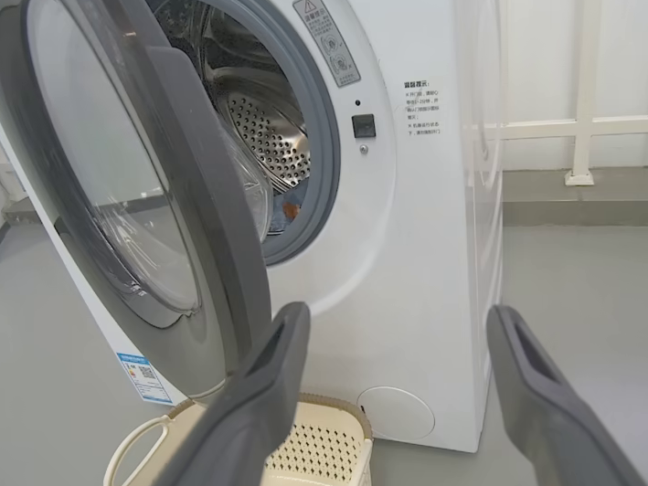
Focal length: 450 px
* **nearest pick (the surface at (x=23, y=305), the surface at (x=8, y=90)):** The surface at (x=8, y=90).
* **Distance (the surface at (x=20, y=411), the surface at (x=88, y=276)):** 18.8 inches.
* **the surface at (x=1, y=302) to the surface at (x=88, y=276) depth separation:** 28.2 inches.
